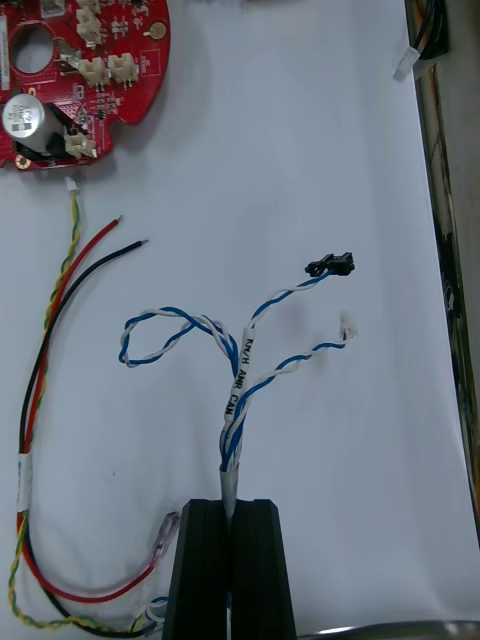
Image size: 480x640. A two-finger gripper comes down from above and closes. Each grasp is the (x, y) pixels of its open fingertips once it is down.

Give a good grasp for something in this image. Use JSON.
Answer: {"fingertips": [[202, 377], [274, 384]]}

